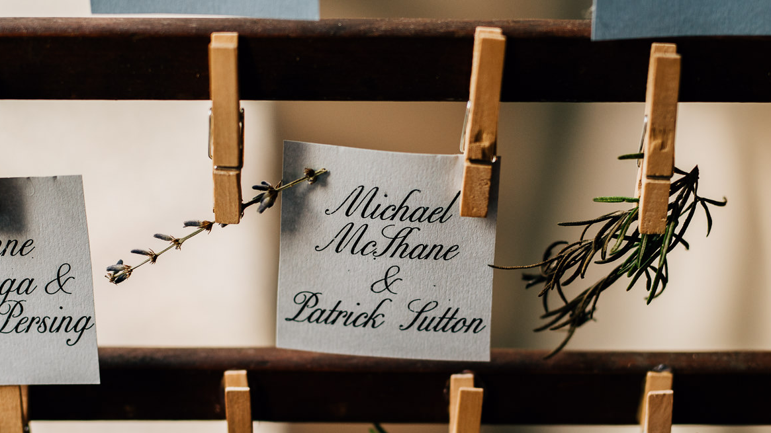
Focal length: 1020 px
distance from camera to the lavender sprig @ (x=205, y=226) (centimetres)? -> The depth is 35.4 cm.
dist the lavender sprig @ (x=205, y=226) to the wooden clothespin @ (x=482, y=121) (centimetres)? -> 10.2 cm or so.
Which is farther from the spot the photo was taken from, point (x=762, y=68) or point (x=419, y=122)? -> Probably point (x=419, y=122).
Not the pixel distance, the real one: how far is point (x=762, y=68) from point (x=568, y=168) (centimetres)? -> approx 12.0 cm
Is it the case that point (x=568, y=168) is closer to the camera than the wooden clothespin @ (x=482, y=121)? True or false? -> False.
Less than 26 cm between the lens and point (x=347, y=339)? True or false? -> False.
What is the true 3D distance from point (x=419, y=122) to point (x=347, y=339) (centimetres)? -> 11.9 cm
